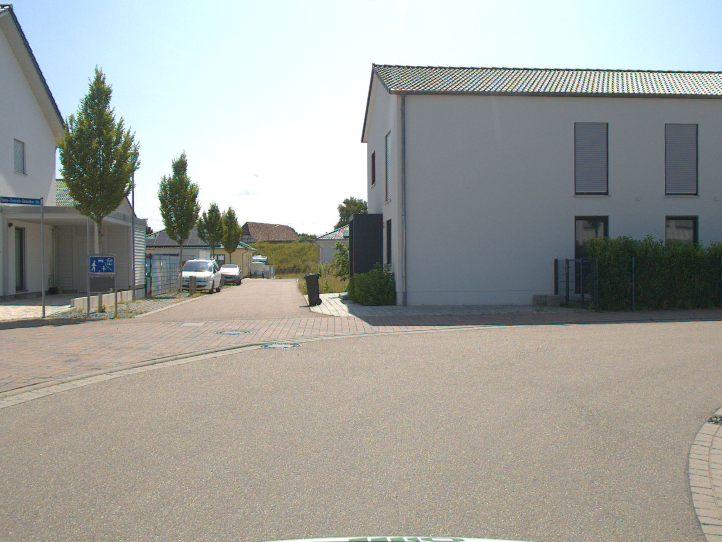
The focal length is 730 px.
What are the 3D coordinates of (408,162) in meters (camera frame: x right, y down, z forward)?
(1.38, -3.03, 21.38)

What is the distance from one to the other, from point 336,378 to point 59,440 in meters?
4.15

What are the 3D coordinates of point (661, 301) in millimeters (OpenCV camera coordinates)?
(8044, 794, 19457)

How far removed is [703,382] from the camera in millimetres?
9542

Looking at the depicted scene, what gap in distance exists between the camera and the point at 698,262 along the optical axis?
19443 mm

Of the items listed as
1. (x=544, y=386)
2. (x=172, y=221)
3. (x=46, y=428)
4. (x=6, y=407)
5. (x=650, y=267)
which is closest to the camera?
(x=46, y=428)

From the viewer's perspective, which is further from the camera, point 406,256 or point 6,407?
point 406,256

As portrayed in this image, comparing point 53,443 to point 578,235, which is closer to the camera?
point 53,443

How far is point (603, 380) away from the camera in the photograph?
31.7ft

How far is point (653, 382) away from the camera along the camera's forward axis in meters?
9.50

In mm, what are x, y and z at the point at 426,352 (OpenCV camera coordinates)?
(1107, 1298, 12270)

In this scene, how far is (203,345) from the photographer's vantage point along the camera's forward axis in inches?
505

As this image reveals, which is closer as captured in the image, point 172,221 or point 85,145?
point 85,145

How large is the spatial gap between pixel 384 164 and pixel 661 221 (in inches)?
350

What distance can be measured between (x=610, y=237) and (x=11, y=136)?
65.8 ft

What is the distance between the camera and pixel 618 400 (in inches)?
333

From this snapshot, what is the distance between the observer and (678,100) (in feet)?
72.6

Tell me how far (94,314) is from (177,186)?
15.7m

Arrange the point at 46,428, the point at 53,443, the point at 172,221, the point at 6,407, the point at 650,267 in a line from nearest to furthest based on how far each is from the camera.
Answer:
the point at 53,443, the point at 46,428, the point at 6,407, the point at 650,267, the point at 172,221

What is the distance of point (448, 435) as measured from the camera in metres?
6.62

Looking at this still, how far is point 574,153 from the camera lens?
2185 cm

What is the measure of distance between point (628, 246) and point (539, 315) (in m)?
3.24

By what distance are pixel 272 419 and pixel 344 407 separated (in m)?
0.91
